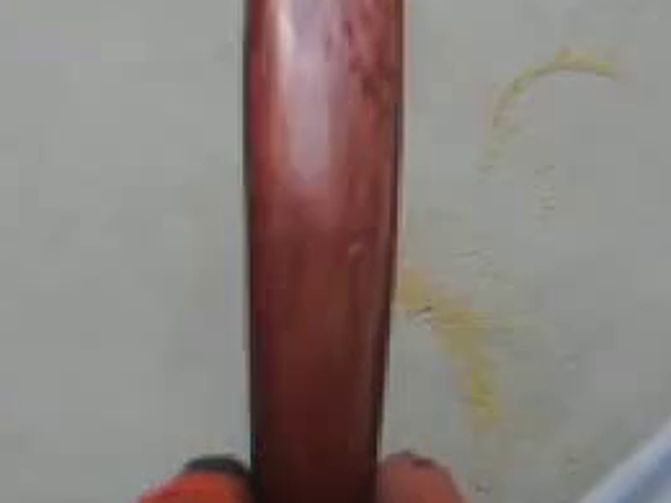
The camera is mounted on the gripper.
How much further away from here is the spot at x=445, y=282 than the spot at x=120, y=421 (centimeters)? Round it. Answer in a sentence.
The gap is 5 centimetres.

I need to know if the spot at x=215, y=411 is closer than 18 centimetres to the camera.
No

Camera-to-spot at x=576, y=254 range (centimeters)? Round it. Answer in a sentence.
The depth is 34 centimetres.

